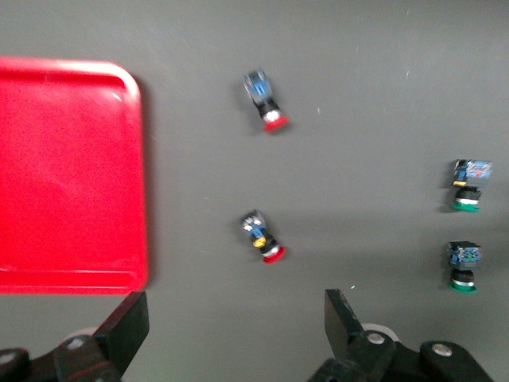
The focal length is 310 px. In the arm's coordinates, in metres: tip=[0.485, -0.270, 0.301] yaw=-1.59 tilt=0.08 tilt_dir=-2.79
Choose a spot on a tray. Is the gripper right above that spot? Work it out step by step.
Tray: at (67, 174)
Spot straight below the gripper: (244, 201)
Offset right in the image ≈ -0.259 m
Offset up in the image ≈ 0.047 m
Image right, in the arm's axes = (cos(yaw), sin(yaw)) = (cos(-1.59), sin(-1.59)) = (-0.019, -1.000)
Image up, in the arm's axes = (-sin(yaw), cos(yaw)) = (1.000, -0.019)
Move = offset right * image right + offset up * image up = -0.259 * (-0.019, -1.000) + 0.047 * (1.000, -0.019) = (0.052, 0.258) m
Goal = tip + move = (0.485, -0.270) + (0.052, 0.258) = (0.537, -0.012) m
Distance to move = sqrt(0.052^2 + 0.258^2) = 0.263 m
Lined up (within 0.02 m)? 0.263 >= 0.02, so no
